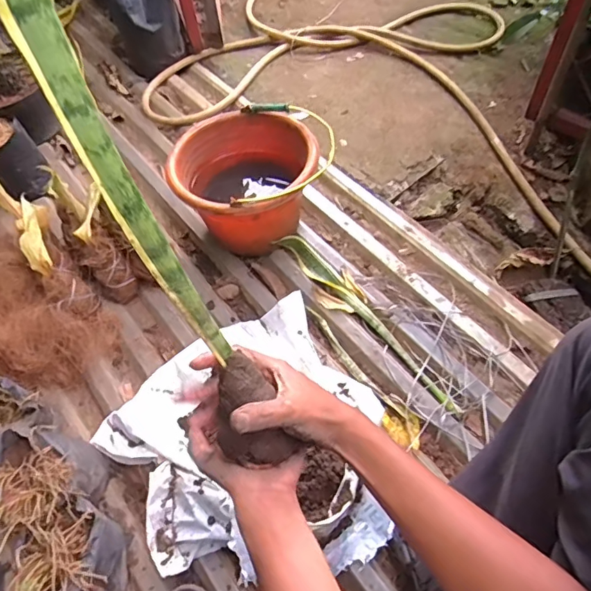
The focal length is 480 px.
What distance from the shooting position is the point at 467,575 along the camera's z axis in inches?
15.69

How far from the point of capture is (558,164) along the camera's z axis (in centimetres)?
111.0

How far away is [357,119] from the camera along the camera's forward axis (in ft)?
4.02

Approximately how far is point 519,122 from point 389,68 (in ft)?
1.33

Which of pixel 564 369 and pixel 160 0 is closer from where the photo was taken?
pixel 564 369

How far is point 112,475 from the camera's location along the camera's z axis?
78.2cm

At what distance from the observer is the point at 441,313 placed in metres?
0.90

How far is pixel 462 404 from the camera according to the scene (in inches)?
31.46

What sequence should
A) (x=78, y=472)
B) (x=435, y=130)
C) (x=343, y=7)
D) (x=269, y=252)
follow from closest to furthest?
(x=78, y=472) < (x=269, y=252) < (x=435, y=130) < (x=343, y=7)

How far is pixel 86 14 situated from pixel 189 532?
5.493 ft

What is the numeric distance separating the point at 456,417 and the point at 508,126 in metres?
0.78

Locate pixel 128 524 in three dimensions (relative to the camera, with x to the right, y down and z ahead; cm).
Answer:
(-25.4, 34.9, 73.6)

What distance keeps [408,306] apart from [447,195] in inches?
13.13

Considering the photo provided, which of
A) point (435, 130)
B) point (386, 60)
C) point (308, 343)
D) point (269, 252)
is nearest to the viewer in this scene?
point (308, 343)

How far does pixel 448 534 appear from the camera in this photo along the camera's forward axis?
1.348 feet

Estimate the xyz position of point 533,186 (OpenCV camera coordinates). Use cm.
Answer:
(53.5, -24.5, 108.6)

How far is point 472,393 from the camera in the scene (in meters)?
0.81

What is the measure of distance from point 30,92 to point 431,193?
39.48 inches

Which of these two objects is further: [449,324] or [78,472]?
[449,324]

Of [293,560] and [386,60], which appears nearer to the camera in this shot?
[293,560]

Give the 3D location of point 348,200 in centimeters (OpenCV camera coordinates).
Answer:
(11.8, -21.2, 107.7)

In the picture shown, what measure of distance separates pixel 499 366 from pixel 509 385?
0.116 ft

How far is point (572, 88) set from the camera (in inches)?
40.14
